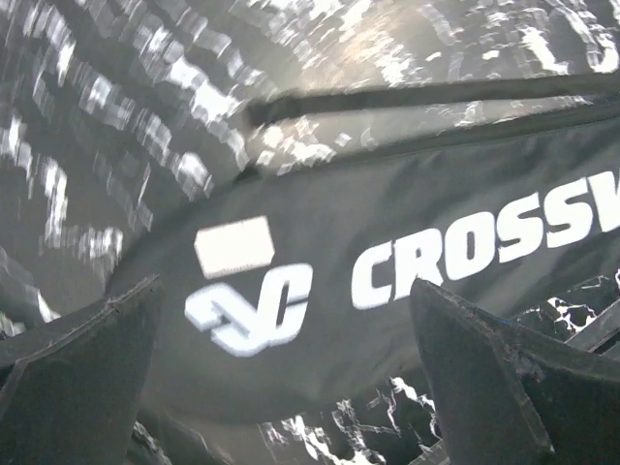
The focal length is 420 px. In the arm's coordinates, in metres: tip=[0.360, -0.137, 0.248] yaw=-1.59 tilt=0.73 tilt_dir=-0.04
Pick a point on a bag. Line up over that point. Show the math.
Bag: pixel (506, 208)
Going straight down, the gripper lands at: (286, 221)
Error right in the picture ≈ 0.194 m
Error up in the picture ≈ 0.010 m
Picture right, in the arm's axes = (cos(yaw), sin(yaw)) = (cos(-1.59), sin(-1.59)) = (-0.019, -1.000)
Picture up, in the arm's axes = (-sin(yaw), cos(yaw)) = (1.000, -0.019)
Move = error right × picture right + error up × picture up = 0.194 × (-0.019, -1.000) + 0.010 × (1.000, -0.019) = (0.006, -0.194) m
New position = tip + move = (0.360, -0.137) + (0.006, -0.194) = (0.366, -0.331) m
Distance to move = √(0.006² + (-0.194)²) = 0.194 m
Lined up before the move (within 0.02 m)? 0.194 ≥ 0.02, so no
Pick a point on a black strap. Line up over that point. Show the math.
Black strap: pixel (294, 104)
Going straight down, the gripper lands at: (286, 221)
Error right in the picture ≈ 0.007 m
Error up in the picture ≈ 0.098 m
Picture right, in the arm's axes = (cos(yaw), sin(yaw)) = (cos(-1.59), sin(-1.59)) = (-0.019, -1.000)
Picture up, in the arm's axes = (-sin(yaw), cos(yaw)) = (1.000, -0.019)
Move = error right × picture right + error up × picture up = 0.007 × (-0.019, -1.000) + 0.098 × (1.000, -0.019) = (0.098, -0.009) m
New position = tip + move = (0.360, -0.137) + (0.098, -0.009) = (0.458, -0.146) m
Distance to move = √(0.098² + (-0.009)²) = 0.098 m
Lined up before the move (within 0.02 m)? 0.098 ≥ 0.02, so no
